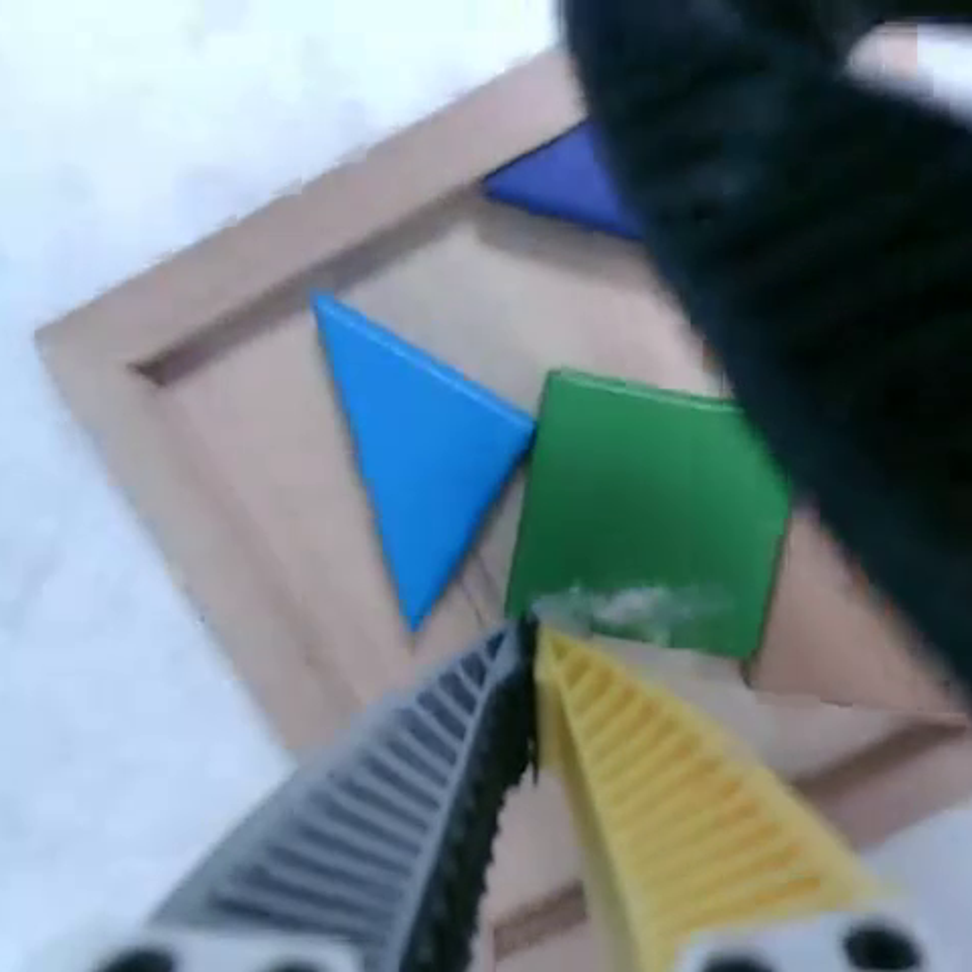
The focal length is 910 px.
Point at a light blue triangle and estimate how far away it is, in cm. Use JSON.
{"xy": [422, 452], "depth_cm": 12.9}
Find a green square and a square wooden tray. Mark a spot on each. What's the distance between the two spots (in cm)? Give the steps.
Green square: at (651, 519), depth ≈ 13.1 cm
Square wooden tray: at (146, 349), depth ≈ 12.4 cm
Difference across the image ≈ 7.2 cm
Depth difference = 13.1 - 12.4 = 0.7 cm
Straight-line distance = √(difference across the image² + depth difference²) = √(7.2² + 0.7²) = 7.2 cm
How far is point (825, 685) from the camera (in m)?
0.136
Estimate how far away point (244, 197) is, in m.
0.127
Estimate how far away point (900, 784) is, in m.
0.141
